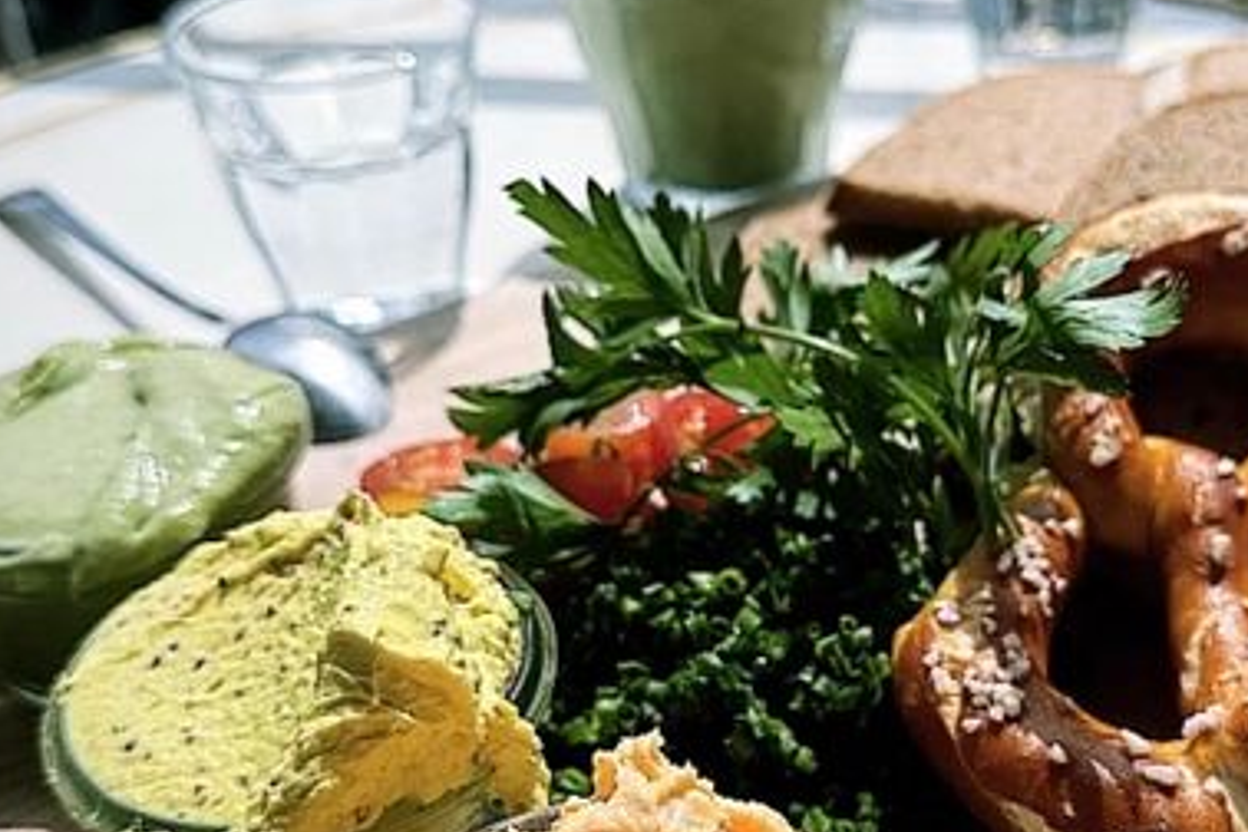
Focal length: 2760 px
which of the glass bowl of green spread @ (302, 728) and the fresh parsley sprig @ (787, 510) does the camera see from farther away The fresh parsley sprig
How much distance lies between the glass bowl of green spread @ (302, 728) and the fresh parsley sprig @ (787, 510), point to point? 11.2 centimeters
